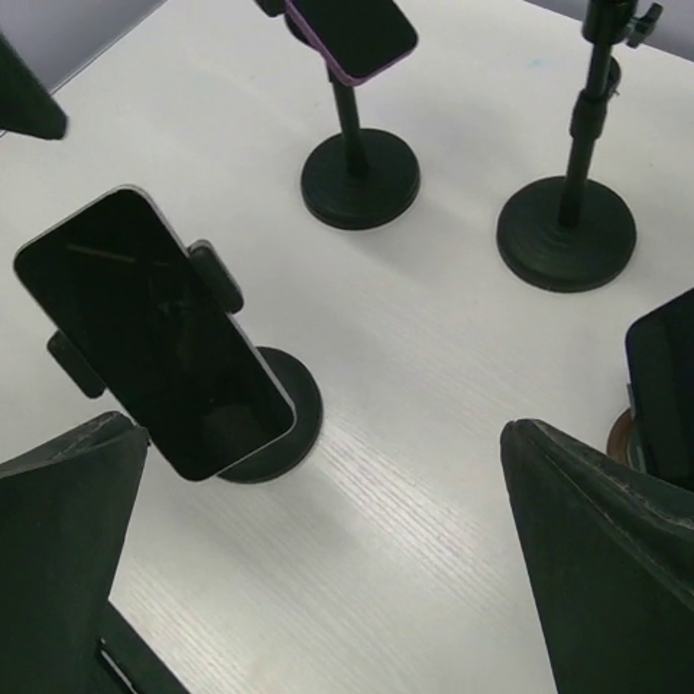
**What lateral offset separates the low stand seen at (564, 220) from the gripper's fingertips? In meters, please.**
About 0.191 meters right, I think.

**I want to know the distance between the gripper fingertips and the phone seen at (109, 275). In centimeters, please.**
17.5 centimeters from the fingertips.

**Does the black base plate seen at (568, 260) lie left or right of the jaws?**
Easy: right.

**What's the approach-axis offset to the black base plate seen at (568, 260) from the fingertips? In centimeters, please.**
The black base plate seen at (568, 260) is 29.3 centimeters ahead.

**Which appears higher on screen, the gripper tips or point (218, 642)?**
In the image, the gripper tips appear higher than point (218, 642).

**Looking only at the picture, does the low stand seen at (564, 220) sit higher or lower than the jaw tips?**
In the picture, the low stand seen at (564, 220) appears higher than the jaw tips.

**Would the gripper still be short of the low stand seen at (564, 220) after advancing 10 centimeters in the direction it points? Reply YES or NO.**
YES

